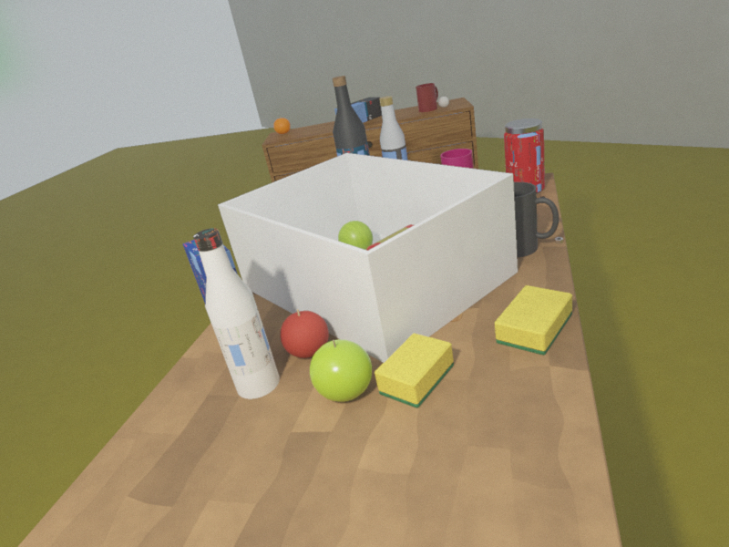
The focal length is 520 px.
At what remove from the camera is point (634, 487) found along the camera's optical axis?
1.159m

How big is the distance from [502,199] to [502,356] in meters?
0.244

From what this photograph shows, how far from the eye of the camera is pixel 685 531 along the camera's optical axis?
105.3 cm

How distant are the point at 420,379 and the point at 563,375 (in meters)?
0.176

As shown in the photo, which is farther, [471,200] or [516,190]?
[516,190]

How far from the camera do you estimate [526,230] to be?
88.5 cm

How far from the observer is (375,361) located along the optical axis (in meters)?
0.720

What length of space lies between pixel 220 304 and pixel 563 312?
44.9 centimetres

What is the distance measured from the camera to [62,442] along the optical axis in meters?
1.648

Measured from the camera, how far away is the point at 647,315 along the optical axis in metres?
1.685

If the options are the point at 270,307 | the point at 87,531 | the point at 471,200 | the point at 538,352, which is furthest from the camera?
the point at 270,307

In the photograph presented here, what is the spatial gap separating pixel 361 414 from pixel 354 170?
0.579 m

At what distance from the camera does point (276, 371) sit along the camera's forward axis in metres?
0.715

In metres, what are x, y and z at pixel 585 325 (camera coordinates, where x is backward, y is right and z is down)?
(-1.696, 0.722, 0.171)

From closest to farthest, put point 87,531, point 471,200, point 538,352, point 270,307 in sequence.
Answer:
point 87,531 < point 538,352 < point 471,200 < point 270,307

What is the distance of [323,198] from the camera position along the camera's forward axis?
105.3 cm

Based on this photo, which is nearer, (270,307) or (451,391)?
(451,391)

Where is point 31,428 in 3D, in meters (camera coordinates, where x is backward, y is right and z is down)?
(-1.743, -1.118, 0.519)

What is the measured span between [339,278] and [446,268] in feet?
0.503

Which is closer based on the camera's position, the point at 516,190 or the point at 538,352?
the point at 538,352

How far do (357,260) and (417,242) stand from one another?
88 mm

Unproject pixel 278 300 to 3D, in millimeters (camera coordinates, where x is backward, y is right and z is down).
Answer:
(-896, -149, 46)

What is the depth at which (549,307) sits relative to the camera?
699 mm
